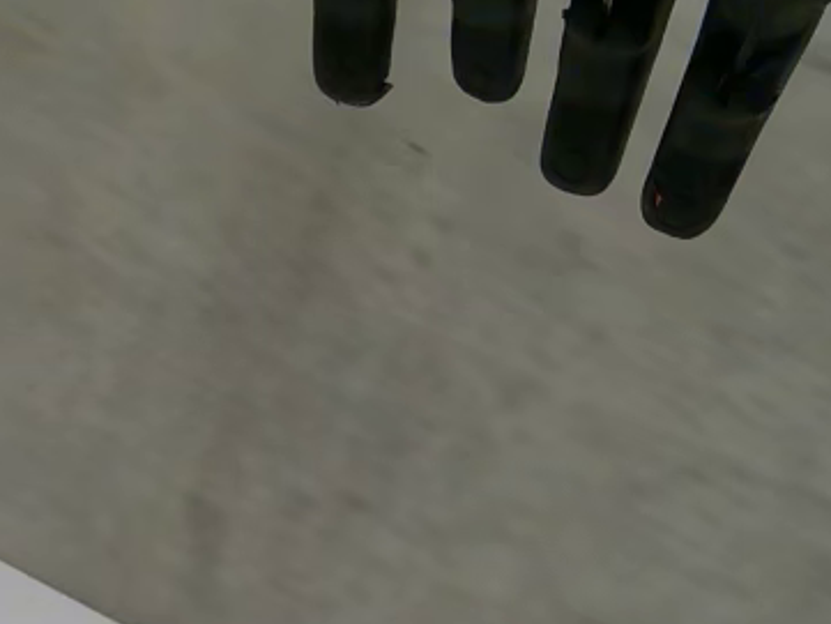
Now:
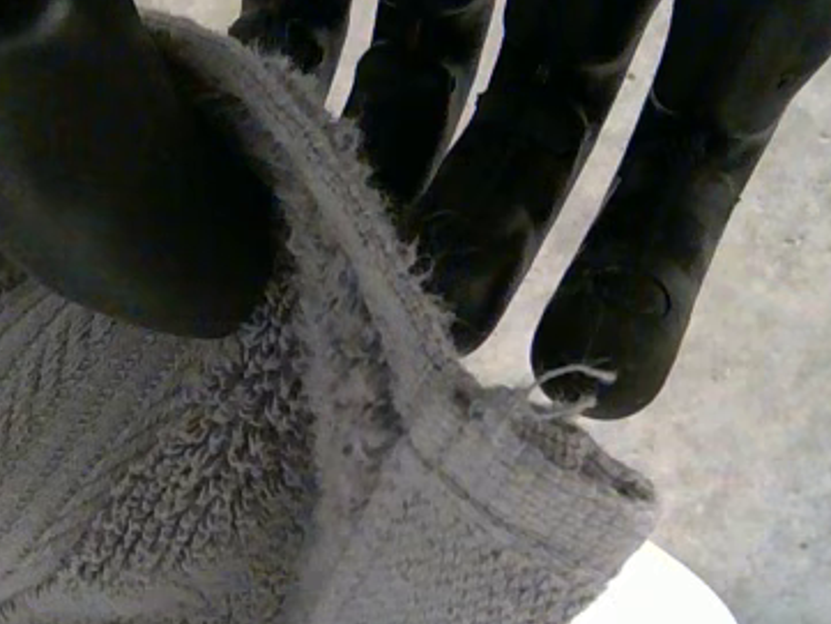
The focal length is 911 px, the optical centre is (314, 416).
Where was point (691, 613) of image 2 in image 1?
out of view
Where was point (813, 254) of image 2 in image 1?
out of view
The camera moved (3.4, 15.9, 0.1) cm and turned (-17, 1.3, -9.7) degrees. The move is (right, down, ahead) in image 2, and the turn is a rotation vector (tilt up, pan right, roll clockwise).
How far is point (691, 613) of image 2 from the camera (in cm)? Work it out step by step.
Same point in image 1: out of view, so can't triangulate
Depth ≈ 61.4 cm
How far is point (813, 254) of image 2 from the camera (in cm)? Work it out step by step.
Same point in image 1: out of view, so can't triangulate
Depth ≈ 61.9 cm
